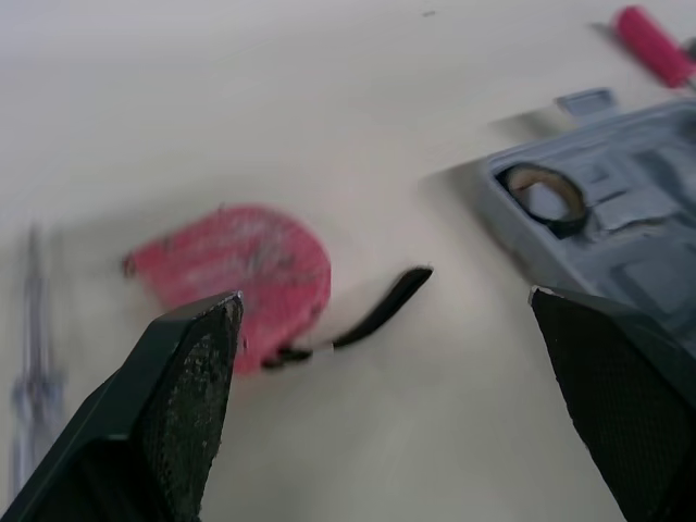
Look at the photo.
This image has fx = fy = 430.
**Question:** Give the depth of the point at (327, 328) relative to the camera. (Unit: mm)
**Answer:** The point at (327, 328) is at a depth of 156 millimetres.

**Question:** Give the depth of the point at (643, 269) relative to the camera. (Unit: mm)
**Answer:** The point at (643, 269) is at a depth of 191 millimetres.

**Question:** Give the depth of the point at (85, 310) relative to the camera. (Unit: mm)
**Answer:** The point at (85, 310) is at a depth of 144 millimetres.

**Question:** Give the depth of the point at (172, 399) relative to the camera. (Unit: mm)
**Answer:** The point at (172, 399) is at a depth of 63 millimetres.

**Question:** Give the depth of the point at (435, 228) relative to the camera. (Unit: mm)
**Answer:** The point at (435, 228) is at a depth of 190 millimetres.

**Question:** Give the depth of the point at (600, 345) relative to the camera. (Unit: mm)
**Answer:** The point at (600, 345) is at a depth of 76 millimetres.

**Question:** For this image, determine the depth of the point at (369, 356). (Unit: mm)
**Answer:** The point at (369, 356) appears at a camera distance of 153 millimetres.

